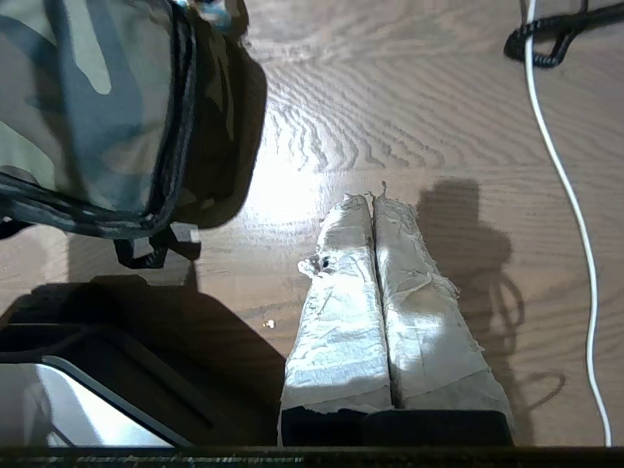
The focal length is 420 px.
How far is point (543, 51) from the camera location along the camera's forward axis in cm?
48.9

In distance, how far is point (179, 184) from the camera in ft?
1.288

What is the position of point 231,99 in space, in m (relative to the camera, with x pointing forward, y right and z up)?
(0.481, -0.089, 0.151)

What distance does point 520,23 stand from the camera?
49.2 centimetres

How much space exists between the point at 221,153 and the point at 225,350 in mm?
274

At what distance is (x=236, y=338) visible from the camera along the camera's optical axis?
58.4cm

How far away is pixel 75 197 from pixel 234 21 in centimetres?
28.5

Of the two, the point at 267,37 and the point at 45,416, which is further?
the point at 267,37

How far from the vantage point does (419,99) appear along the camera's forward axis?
516 millimetres

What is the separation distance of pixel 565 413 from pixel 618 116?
0.398 metres

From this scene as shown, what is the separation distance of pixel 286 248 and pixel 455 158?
0.245 meters

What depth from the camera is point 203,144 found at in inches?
16.62

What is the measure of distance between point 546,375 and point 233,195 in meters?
0.484

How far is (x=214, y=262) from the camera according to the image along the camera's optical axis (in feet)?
1.876

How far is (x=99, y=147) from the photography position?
15.01 inches

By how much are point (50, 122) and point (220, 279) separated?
272mm

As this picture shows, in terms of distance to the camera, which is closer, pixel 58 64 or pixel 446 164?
pixel 58 64

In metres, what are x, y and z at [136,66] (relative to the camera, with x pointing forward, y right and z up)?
(0.363, -0.148, 0.141)

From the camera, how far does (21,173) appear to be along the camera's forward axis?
0.400m

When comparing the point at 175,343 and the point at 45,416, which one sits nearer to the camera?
the point at 45,416

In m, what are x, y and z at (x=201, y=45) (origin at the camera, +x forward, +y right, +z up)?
(0.374, -0.096, 0.165)
